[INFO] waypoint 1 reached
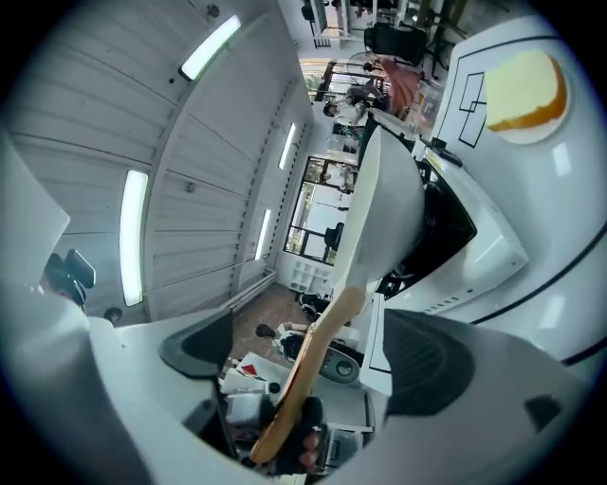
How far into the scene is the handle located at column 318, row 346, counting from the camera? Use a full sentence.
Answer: The handle located at column 318, row 346 is at a depth of 0.11 meters.
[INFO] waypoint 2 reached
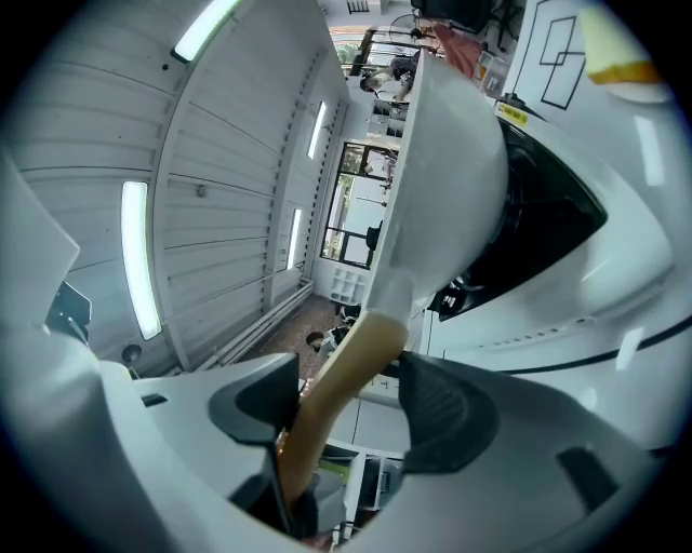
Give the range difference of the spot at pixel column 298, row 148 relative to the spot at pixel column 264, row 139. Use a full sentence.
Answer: Taking the spot at pixel column 264, row 139 as the reference, the spot at pixel column 298, row 148 is farther away by 0.74 meters.
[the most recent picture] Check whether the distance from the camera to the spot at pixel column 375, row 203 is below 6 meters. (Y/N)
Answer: Y
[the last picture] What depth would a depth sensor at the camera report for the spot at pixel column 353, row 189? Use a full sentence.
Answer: The estimated depth of the spot at pixel column 353, row 189 from the camera is 3.61 meters.
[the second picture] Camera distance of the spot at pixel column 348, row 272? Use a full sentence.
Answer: The estimated depth of the spot at pixel column 348, row 272 from the camera is 3.99 meters.
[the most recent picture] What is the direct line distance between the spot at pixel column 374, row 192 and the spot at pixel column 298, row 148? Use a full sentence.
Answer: The estimated distance from the spot at pixel column 298, row 148 to the spot at pixel column 374, row 192 is 1.90 meters.
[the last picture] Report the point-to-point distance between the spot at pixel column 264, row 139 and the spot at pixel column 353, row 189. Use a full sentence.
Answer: The direct distance between the spot at pixel column 264, row 139 and the spot at pixel column 353, row 189 works out to 2.24 meters.
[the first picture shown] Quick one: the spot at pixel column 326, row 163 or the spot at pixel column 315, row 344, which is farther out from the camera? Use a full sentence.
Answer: Between the spot at pixel column 315, row 344 and the spot at pixel column 326, row 163, the one lying at greater depth is the spot at pixel column 326, row 163.
